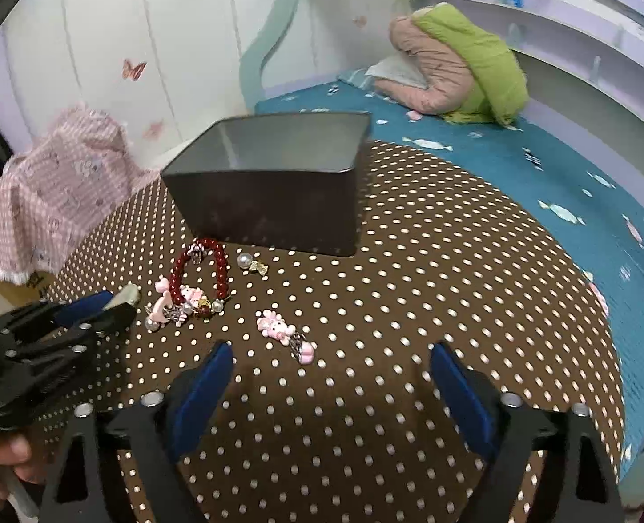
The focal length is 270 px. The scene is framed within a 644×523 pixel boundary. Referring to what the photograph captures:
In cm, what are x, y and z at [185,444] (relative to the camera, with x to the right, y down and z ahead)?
(-3.9, 5.1, 5.8)

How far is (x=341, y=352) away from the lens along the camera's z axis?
0.147 metres

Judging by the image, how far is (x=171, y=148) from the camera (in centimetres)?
117.6

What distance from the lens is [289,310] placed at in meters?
0.168

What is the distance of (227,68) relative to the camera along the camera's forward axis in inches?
41.17

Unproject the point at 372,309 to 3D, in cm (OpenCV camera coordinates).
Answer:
(3.1, 2.9, 16.2)

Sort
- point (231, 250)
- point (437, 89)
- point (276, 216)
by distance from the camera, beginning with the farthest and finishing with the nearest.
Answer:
point (437, 89), point (231, 250), point (276, 216)

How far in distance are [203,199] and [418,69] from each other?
121.3cm

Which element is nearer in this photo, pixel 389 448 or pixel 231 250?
pixel 389 448

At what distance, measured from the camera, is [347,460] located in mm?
108

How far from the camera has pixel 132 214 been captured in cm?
26.6

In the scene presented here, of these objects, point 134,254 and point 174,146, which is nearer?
point 134,254

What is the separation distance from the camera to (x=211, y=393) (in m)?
0.083

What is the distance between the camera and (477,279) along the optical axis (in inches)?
6.48

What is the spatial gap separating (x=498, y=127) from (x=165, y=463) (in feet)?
4.476

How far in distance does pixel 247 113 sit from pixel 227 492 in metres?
1.521

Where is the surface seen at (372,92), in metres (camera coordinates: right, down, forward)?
(0.253, -0.871, 1.201)

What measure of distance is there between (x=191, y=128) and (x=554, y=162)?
1668mm

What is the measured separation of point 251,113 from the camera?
1.271 metres

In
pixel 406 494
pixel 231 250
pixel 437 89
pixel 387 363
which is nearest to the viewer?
pixel 406 494

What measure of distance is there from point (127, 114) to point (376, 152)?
132.3 cm

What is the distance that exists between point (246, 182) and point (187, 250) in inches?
3.47

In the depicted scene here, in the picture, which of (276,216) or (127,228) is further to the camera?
(127,228)
